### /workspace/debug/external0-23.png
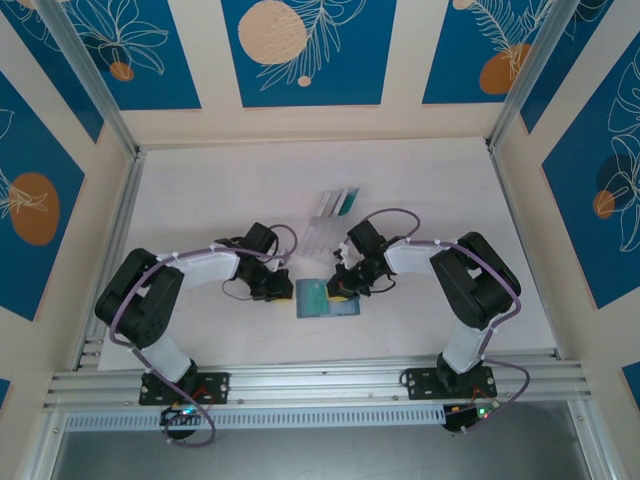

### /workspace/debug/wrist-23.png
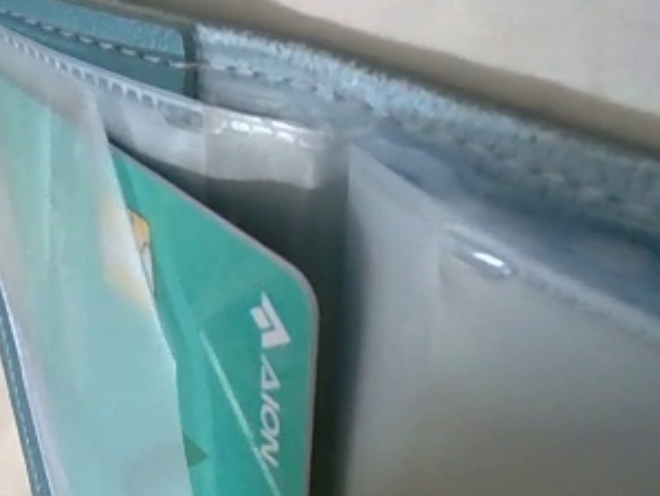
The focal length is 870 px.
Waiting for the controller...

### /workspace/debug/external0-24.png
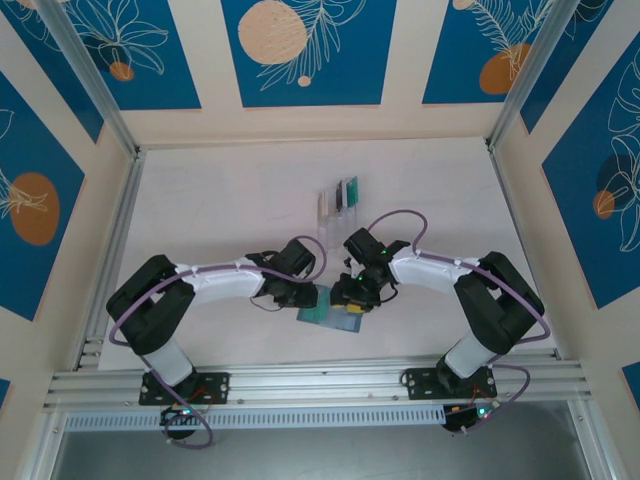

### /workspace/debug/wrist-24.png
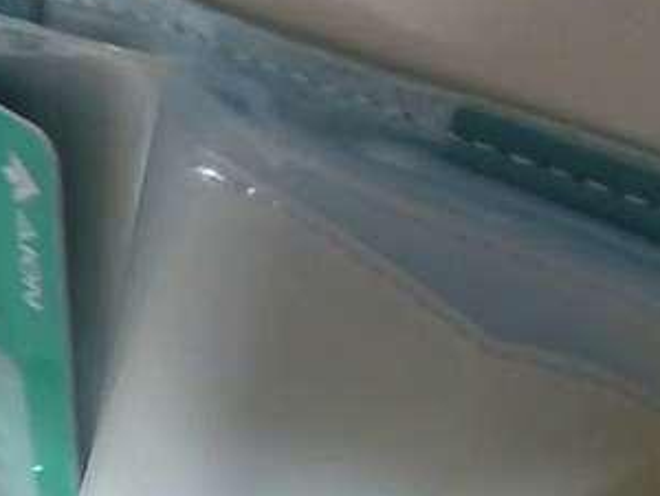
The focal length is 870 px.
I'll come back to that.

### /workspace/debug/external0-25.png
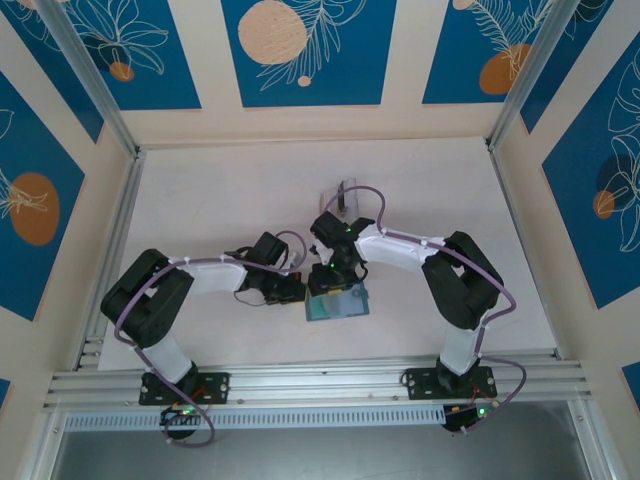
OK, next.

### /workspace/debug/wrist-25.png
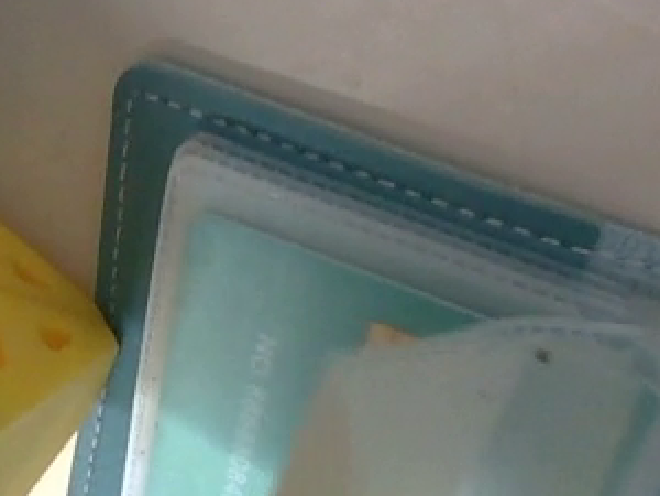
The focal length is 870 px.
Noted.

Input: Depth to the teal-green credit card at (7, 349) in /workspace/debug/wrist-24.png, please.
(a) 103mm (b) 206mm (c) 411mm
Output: a
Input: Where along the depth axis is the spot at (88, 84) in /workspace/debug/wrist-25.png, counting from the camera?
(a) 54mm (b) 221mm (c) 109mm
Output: c
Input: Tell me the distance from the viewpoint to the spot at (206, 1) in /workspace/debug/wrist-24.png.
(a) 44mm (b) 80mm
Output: b
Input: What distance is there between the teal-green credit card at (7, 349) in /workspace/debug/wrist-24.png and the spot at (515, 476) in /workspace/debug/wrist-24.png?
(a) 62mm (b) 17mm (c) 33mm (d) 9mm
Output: a
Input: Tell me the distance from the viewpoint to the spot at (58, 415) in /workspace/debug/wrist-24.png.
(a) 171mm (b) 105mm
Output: b
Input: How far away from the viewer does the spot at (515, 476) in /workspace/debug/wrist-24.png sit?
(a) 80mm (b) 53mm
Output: a
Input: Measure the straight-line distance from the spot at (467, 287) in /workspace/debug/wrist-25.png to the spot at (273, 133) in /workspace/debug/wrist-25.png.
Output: 28mm
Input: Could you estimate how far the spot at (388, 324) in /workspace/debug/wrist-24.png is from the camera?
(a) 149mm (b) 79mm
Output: b
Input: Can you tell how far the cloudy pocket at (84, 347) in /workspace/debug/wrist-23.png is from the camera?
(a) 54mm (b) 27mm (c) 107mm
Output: c
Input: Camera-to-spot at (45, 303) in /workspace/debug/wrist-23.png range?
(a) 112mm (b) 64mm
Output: a
